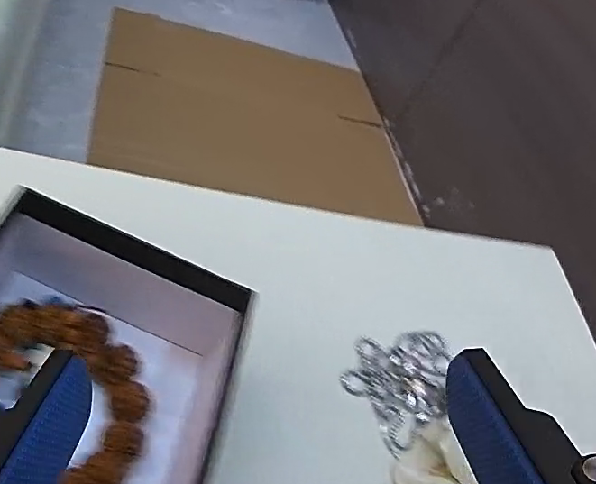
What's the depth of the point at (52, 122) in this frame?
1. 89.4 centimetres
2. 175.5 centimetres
1
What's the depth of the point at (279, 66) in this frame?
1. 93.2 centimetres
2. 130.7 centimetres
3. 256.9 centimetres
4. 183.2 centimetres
2
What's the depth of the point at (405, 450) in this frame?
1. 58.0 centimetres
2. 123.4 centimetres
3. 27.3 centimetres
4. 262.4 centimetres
3
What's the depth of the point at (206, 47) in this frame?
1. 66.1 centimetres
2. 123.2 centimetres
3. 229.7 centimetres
2
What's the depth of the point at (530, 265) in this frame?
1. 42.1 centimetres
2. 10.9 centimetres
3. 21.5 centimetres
1
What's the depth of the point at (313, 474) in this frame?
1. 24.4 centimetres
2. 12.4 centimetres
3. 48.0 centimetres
1
